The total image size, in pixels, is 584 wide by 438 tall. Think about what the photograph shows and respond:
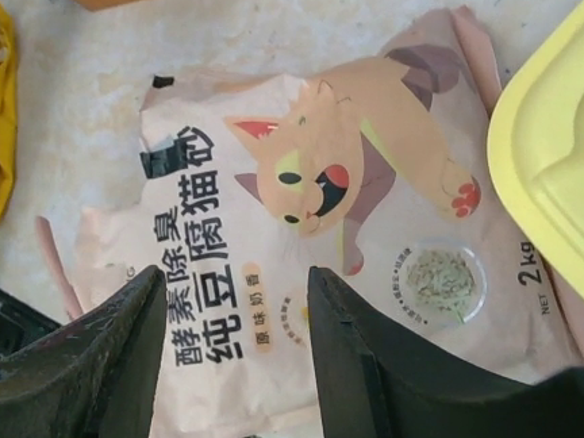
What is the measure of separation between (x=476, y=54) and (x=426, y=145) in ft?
0.30

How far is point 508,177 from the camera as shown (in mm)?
282

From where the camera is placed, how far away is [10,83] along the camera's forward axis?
1.923 feet

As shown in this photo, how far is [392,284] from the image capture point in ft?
1.05

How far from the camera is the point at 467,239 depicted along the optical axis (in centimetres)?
30.9

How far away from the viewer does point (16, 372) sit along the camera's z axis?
7.3 cm

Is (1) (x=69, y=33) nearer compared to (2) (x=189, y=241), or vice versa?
(2) (x=189, y=241)

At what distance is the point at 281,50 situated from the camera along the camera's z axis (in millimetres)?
455

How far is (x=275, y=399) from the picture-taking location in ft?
1.05

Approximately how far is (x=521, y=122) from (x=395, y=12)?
0.19 m

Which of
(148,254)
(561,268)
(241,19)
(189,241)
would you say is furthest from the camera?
(241,19)

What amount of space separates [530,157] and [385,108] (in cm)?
8.8

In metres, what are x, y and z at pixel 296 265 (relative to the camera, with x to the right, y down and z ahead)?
(0.002, 0.028, 0.326)

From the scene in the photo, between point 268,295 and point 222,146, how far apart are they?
98 mm

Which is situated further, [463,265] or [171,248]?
[171,248]

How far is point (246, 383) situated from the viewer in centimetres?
32.1

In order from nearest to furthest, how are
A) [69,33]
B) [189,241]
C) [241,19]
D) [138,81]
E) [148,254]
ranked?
[189,241], [148,254], [241,19], [138,81], [69,33]

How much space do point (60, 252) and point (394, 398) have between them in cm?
50.7

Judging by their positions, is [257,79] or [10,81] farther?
[10,81]

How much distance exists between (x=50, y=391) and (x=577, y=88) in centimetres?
26.9

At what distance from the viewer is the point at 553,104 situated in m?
0.26

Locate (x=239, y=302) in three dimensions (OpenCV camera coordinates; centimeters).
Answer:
(-3.3, 5.1, 32.8)

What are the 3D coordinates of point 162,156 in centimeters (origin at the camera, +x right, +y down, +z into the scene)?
(-8.6, -4.2, 34.5)
